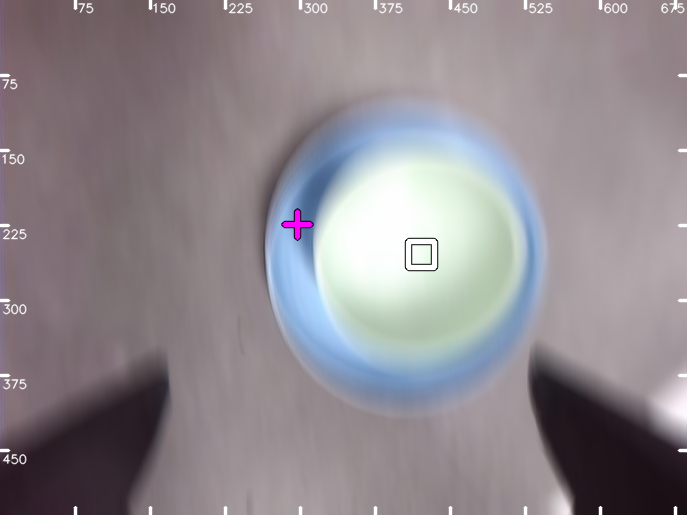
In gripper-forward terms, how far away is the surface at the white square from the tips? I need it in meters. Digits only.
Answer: 0.237
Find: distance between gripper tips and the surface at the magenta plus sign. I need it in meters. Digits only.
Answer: 0.225
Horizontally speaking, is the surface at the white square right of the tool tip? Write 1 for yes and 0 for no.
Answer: 1
